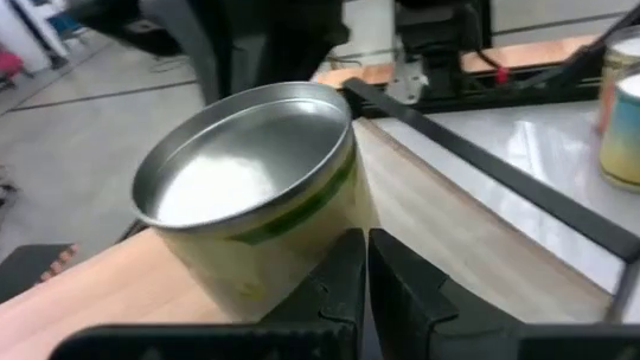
Comparing the spot at column 596, row 225 and the spot at column 395, row 352, the smaller distance from the camera belongs to the spot at column 395, row 352.
As far as I can tell, the spot at column 4, row 321 is 23.3 centimeters from the camera.
Seen from the camera, the spot at column 65, row 223 lies at a depth of 230.0 centimeters.
Depth comparison of the spot at column 546, row 236 and the spot at column 81, row 299: the farther is the spot at column 546, row 236.
The spot at column 68, row 175 lies at roughly 276.2 centimeters from the camera.
